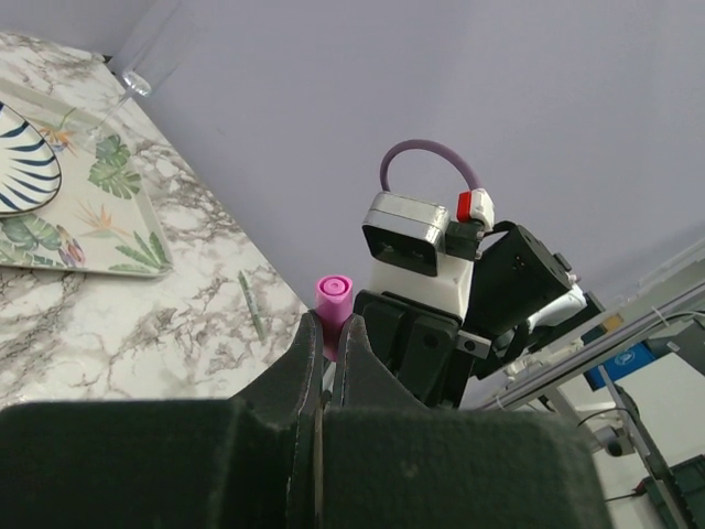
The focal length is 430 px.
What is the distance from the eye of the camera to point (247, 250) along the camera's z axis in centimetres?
81.9

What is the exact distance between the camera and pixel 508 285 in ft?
0.943

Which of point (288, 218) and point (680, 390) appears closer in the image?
point (288, 218)

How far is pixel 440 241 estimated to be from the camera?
0.711 ft

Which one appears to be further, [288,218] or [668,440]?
[668,440]

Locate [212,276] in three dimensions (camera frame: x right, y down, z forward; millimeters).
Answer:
(-230, 10, 691)

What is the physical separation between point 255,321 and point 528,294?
510 mm

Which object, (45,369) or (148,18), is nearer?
(45,369)

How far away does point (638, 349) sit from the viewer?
3307mm

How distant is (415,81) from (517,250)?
59.9 cm

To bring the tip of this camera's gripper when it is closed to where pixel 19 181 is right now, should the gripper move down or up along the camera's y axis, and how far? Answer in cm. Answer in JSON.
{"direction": "up", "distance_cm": 11.9}

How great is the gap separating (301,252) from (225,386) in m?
0.382

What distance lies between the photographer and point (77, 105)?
26.55 inches

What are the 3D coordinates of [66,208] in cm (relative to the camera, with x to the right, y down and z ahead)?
(-35.6, -7.5, 52.7)

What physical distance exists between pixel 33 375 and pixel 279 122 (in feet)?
1.994

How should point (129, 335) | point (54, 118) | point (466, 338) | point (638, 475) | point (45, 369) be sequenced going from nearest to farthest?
point (466, 338) → point (45, 369) → point (129, 335) → point (54, 118) → point (638, 475)

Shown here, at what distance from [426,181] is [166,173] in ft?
1.555

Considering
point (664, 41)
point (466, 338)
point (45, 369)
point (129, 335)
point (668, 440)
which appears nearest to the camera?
point (466, 338)

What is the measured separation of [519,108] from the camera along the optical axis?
77.2 cm

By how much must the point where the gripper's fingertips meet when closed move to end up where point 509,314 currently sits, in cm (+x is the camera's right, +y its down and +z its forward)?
(11.1, 1.2, 14.5)

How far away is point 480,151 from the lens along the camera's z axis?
2.632ft

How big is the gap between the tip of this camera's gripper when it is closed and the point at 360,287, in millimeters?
744

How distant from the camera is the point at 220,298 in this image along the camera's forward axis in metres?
0.671

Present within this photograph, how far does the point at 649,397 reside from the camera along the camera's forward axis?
3090mm

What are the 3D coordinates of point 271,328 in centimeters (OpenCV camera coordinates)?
(-14.2, 10.0, 73.0)

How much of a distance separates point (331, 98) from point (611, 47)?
0.493m

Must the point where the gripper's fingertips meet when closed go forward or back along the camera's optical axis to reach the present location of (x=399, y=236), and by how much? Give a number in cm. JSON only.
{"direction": "forward", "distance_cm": 7.1}
